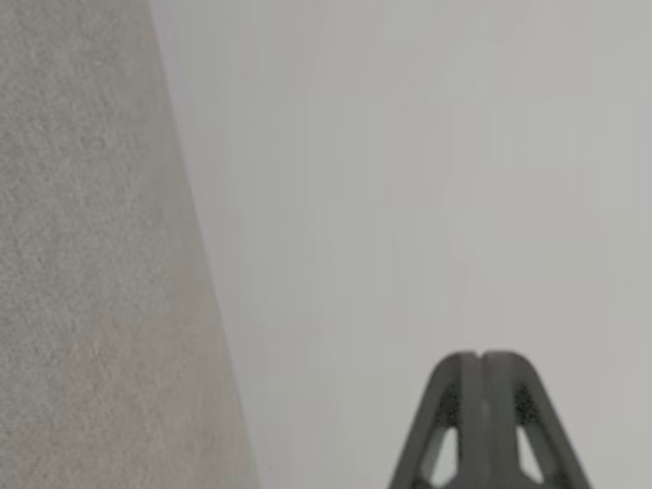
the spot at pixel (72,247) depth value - 26.4 cm
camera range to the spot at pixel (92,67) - 28.3 cm
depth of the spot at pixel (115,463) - 27.8 cm
